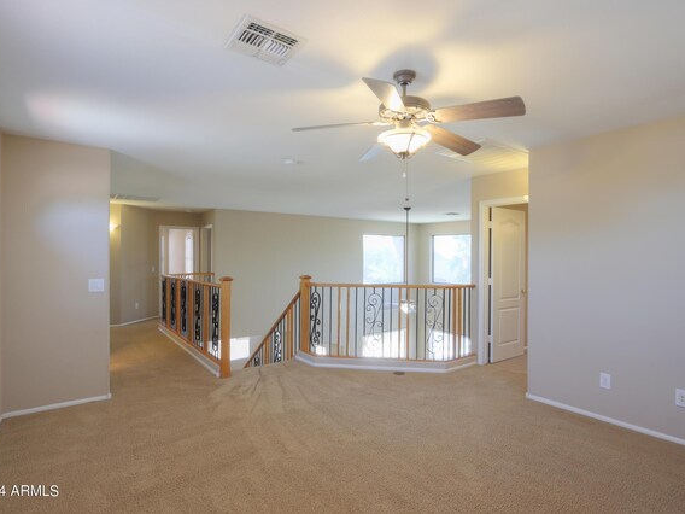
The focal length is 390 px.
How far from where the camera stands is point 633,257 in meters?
2.97

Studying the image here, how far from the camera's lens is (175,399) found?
3.71 metres

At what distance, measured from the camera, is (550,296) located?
3.54 meters

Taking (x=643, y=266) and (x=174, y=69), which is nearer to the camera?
(x=174, y=69)

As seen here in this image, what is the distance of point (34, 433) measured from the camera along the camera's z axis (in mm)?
3043

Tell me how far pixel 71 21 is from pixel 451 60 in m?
1.77

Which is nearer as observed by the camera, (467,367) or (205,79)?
(205,79)

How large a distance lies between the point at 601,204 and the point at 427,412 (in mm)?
2293

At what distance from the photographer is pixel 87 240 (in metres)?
3.62

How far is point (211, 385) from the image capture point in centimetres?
410

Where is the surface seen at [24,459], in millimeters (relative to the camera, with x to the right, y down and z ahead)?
(-2118, 1350, 2680)

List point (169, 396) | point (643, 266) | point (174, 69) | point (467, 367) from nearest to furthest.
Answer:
point (174, 69) < point (643, 266) < point (169, 396) < point (467, 367)

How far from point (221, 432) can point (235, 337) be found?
5168mm

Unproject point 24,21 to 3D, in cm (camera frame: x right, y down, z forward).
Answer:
(-138, -102, 174)

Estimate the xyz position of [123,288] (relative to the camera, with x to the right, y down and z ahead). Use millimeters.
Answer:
(-4311, 632, 7842)

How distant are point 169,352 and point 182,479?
3.44 m

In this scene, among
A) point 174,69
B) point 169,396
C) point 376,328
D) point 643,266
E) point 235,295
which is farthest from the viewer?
point 376,328

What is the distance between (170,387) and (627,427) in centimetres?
416

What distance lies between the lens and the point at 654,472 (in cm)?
239

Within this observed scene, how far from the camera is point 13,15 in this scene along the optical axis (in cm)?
169

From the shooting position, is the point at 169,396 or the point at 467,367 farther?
the point at 467,367

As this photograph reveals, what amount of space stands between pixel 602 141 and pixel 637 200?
1.87 ft

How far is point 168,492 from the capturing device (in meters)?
2.27
